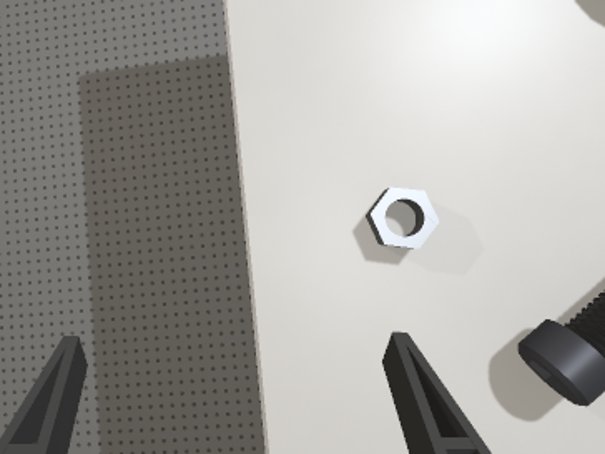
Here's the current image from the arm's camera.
What's the camera depth reading for the point at (303, 85)? Roughly is fine.
23cm
Using depth, how far is the point at (374, 183) from the nut near (421, 218)? Roughly is fine.
3cm
Please tell me the depth of the nut near (421, 218) as seen from the camera. Roughly is fine.
23cm
What distance is there between the point at (336, 83) and the point at (250, 365)? Roughly is fine.
71cm
Please report the distance between the lens and the point at (250, 365). Roughly is fine.
86cm
What's nearer the camera in this picture, the point at (243, 32) or the point at (250, 378)?
the point at (243, 32)
What's the distance to the point at (374, 183) from the camera position? Roughly is fine.
23cm
Quick one: depth of the point at (336, 83)? Roughly is fine.
24cm
